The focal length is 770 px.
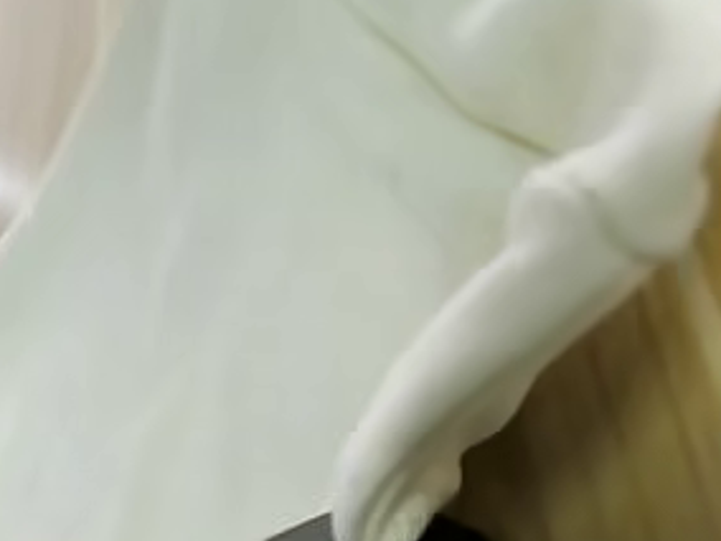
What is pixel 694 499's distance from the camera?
0.083m

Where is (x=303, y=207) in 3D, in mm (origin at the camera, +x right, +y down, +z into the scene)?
(-10, -10, 134)

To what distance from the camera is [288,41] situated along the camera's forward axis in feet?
0.469

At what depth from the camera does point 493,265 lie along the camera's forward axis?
7.4 centimetres

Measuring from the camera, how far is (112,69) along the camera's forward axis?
0.659 feet

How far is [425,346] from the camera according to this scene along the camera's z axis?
0.076 meters

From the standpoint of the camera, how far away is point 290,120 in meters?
0.141

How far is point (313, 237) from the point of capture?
130mm

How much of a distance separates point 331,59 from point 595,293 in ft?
0.245

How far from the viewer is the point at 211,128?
161 millimetres

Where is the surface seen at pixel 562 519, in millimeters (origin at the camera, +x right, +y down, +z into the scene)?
(26, 31, 93)

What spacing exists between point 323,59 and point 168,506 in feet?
0.271

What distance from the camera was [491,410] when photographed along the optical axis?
0.076m

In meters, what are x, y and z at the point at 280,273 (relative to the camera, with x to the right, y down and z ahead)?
(-0.014, 0.001, 0.135)
